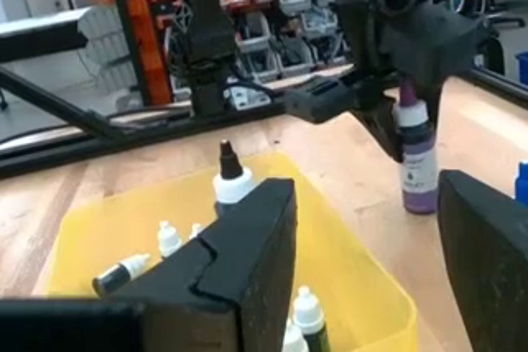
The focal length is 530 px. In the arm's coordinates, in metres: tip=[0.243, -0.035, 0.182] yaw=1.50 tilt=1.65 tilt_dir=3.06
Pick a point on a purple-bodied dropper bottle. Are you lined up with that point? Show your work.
Purple-bodied dropper bottle: pixel (418, 166)
Going straight down, the gripper lands: below the image
Error right in the image ≈ 0.048 m
Error up in the image ≈ 0.304 m
Image right, in the arm's axes = (cos(yaw), sin(yaw)) = (cos(1.50), sin(1.50)) = (0.071, 0.997)
Image up, in the arm's axes = (-sin(yaw), cos(yaw)) = (-0.997, 0.071)
Move = error right * image right + error up * image up = 0.048 * (0.071, 0.997) + 0.304 * (-0.997, 0.071) = (-0.300, 0.069) m
Goal = tip + move = (0.243, -0.035) + (-0.300, 0.069) = (-0.057, 0.034) m
Distance to move = sqrt((-0.300)^2 + 0.069^2) = 0.308 m
Lined up (within 0.02 m)? 0.308 >= 0.02, so no
